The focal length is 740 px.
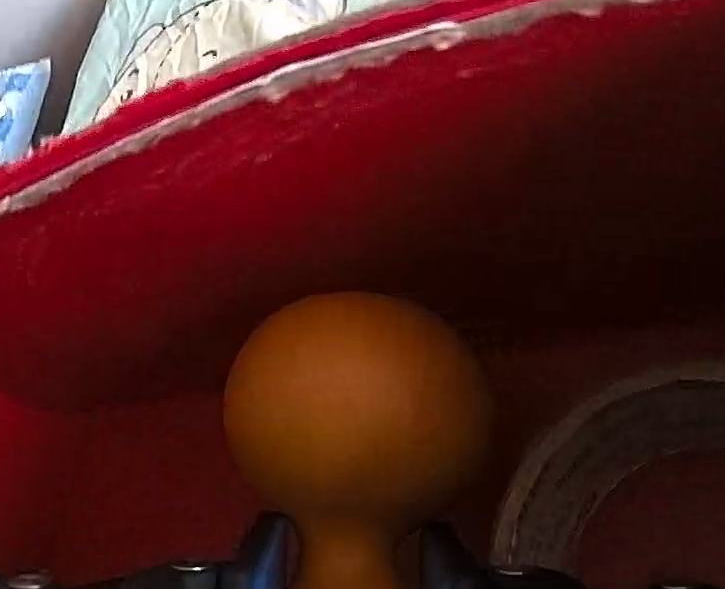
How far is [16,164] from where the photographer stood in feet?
0.490

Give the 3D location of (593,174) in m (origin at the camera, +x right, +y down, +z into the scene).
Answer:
(0.043, -0.023, 0.135)

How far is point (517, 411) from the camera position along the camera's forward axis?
0.677 ft

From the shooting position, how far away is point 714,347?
0.184m

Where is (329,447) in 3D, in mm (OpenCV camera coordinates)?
(-6, 25, 123)

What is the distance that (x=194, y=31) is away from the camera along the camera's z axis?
37.2cm

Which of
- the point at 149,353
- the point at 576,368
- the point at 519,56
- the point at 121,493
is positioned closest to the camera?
the point at 519,56

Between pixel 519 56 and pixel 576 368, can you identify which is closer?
pixel 519 56

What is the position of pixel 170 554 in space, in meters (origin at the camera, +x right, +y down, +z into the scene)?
(-0.068, 0.091, 0.245)

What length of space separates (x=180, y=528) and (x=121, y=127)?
0.162 m

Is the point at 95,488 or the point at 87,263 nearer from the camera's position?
the point at 87,263

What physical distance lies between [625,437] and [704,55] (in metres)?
0.090

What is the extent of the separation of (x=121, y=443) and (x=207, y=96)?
0.188 meters

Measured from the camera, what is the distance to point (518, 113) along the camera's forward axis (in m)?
0.121

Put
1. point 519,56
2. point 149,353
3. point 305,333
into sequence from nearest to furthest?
point 519,56, point 305,333, point 149,353

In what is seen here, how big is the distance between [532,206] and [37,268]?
0.118 m

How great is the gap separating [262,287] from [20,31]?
0.508m

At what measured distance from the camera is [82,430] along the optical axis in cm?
28.8

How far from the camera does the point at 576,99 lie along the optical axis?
0.116 meters

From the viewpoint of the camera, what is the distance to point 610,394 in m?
0.141

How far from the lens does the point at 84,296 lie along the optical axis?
188mm

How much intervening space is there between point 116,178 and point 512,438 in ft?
0.418

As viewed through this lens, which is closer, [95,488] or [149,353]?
[149,353]
